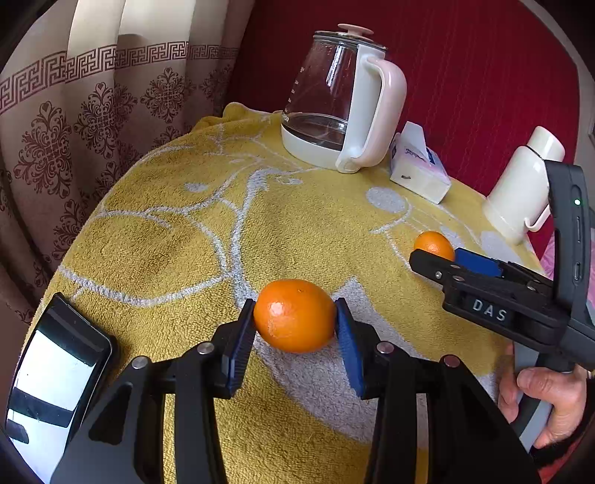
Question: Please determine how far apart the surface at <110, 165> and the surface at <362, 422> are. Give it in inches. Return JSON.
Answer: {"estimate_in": 20.4}

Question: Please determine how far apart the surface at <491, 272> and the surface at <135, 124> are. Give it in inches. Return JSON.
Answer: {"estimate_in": 28.1}

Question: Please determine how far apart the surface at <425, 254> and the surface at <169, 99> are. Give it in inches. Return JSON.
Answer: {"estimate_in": 24.3}

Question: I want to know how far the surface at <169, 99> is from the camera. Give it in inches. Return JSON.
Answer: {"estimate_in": 16.6}

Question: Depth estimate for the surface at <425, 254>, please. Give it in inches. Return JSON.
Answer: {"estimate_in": 6.3}

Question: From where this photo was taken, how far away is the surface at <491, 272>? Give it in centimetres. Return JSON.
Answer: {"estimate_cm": 15.6}

